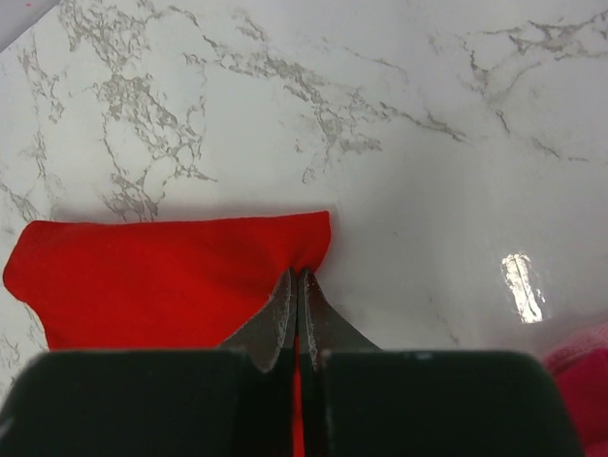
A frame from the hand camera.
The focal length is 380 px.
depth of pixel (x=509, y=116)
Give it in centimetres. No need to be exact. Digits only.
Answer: 12
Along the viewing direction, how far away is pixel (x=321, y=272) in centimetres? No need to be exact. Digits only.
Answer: 15
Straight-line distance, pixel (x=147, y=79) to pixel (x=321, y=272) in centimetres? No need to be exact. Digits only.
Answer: 12
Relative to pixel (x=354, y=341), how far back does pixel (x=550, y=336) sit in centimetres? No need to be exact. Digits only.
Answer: 5
